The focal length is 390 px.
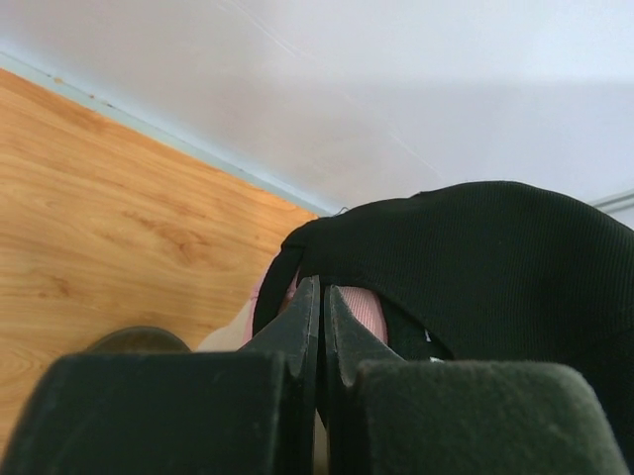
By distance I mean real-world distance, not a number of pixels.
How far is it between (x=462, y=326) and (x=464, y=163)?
24.46 inches

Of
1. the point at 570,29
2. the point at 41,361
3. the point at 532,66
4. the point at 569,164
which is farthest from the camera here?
the point at 569,164

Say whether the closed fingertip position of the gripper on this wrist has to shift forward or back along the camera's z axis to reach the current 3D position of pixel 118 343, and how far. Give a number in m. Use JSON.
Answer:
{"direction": "forward", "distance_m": 0.287}

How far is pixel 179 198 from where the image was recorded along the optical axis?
57.5cm

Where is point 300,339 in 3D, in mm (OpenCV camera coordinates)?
(-5, 22, 87)

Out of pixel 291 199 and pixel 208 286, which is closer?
pixel 208 286

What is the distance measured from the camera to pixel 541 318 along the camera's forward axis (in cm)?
15.1

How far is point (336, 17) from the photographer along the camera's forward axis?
43.7cm

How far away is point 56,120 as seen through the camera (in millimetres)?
475

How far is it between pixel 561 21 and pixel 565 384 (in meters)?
0.560

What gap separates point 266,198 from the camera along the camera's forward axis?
0.713 meters

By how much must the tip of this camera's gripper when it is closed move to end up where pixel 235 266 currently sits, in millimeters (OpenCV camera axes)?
(-138, 22, 465)

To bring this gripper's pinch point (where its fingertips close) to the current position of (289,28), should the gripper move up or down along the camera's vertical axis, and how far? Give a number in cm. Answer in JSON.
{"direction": "up", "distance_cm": 26.7}

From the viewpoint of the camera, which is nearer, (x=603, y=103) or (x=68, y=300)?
(x=68, y=300)

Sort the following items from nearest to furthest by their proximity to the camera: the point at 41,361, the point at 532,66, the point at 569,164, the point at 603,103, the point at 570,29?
the point at 41,361
the point at 570,29
the point at 532,66
the point at 603,103
the point at 569,164

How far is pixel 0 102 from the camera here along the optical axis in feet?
1.431

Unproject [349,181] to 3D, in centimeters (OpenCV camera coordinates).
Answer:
(5.1, -11.6, 75.5)

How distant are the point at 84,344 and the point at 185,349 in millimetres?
118

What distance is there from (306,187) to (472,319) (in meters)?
0.642

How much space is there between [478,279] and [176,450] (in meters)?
0.147

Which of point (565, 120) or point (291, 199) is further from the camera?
point (291, 199)

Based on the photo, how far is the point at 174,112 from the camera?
567 mm

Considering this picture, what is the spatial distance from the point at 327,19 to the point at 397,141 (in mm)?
253

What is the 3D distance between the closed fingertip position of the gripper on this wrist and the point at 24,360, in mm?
394

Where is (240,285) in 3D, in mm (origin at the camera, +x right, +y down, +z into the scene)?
(-131, 70, 611)

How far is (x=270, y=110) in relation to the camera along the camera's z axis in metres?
0.569

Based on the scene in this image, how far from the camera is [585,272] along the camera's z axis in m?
0.148
